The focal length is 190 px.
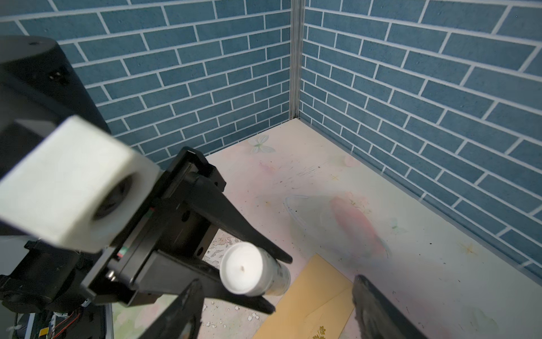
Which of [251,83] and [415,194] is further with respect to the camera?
[251,83]

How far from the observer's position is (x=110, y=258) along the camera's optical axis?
111mm

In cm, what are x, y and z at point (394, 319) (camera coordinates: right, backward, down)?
(4.2, -6.7, 4.6)

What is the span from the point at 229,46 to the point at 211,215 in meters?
0.605

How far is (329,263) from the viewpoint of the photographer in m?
0.414

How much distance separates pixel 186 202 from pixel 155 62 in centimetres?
53.2

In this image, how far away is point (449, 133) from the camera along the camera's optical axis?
43.0cm

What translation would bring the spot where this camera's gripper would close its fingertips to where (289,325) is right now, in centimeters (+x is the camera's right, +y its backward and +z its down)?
(2.6, -24.8, 19.7)

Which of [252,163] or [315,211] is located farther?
[252,163]

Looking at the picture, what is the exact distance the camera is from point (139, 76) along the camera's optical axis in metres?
0.490

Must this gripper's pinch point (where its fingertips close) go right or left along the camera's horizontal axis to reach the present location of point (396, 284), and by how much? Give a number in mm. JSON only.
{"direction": "right", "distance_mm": 244}

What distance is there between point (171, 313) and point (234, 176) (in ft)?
1.747

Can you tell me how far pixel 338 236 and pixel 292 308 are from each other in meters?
0.181

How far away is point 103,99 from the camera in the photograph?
0.472 meters

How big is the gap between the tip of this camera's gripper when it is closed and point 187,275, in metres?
0.052

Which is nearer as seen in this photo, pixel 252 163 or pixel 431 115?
pixel 431 115

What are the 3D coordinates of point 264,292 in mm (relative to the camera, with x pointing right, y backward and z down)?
(-6, -108, 60)

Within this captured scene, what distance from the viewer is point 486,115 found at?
0.370 metres

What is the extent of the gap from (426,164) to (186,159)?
1.908ft

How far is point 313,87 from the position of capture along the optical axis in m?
0.721

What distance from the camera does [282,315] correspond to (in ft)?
1.156

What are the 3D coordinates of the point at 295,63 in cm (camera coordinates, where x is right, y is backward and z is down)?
(7.5, -72.2, -40.4)

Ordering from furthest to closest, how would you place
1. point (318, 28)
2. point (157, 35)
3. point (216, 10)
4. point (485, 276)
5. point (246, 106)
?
point (246, 106) → point (318, 28) → point (216, 10) → point (157, 35) → point (485, 276)

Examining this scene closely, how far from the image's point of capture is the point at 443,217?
0.491 metres

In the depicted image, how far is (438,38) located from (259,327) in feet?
2.057

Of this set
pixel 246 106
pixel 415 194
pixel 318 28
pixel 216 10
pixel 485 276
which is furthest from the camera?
pixel 246 106

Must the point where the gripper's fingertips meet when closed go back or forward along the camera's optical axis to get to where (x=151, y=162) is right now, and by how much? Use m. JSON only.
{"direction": "back", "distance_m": 0.017}
